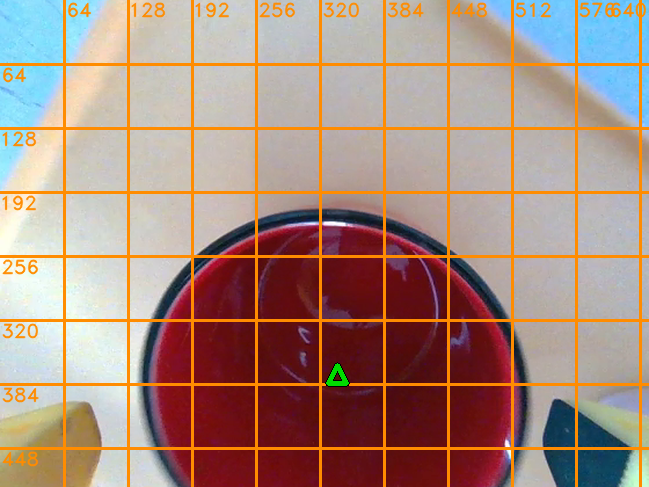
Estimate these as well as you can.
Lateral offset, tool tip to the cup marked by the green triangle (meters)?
right 0.007 m
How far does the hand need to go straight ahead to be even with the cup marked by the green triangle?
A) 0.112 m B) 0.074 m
B
